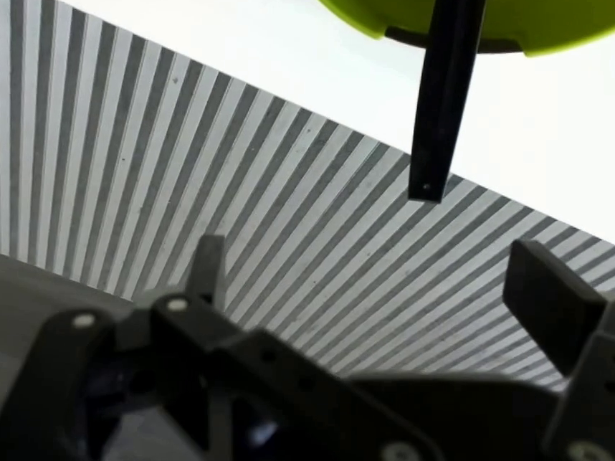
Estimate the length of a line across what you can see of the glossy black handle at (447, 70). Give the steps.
Actual span ≈ 2.0 cm
Opposite edges: (424, 66), (471, 75)
Span in the image = √((471 − 424)² + (75 − 66)²) = 48 px
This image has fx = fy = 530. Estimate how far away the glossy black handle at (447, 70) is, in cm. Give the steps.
Depth = focal length × actual span / span in the image = 530 × 2.0 / 48 = 22.1 cm
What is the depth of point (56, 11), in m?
0.363
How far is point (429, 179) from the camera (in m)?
0.242
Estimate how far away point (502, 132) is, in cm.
36.6
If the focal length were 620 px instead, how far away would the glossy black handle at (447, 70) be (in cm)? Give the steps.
Depth = focal length × actual span / span in the image = 620 × 2.0 / 48 = 25.8 cm
